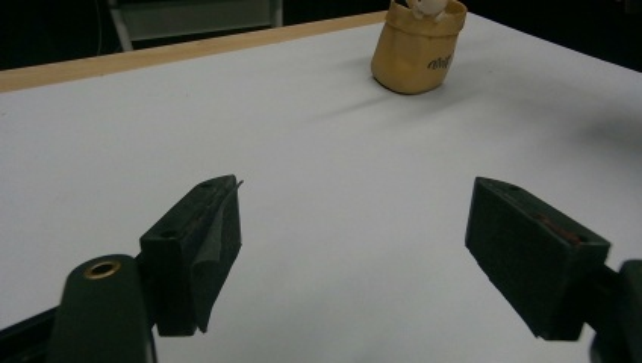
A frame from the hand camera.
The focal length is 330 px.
What is the true 3D distance from the spot at pixel (138, 269) to the spot at pixel (20, 80)?
Answer:
40.3 centimetres
i need the depth for the spot at pixel (21, 138)
Answer:
The camera is 24.2 centimetres from the spot at pixel (21, 138).
Looking at this photo, what's the depth of the spot at pixel (371, 306)?
Answer:
Estimated at 17.1 centimetres.
The spot at pixel (52, 185) — depth?
Answer:
Roughly 21.1 centimetres.
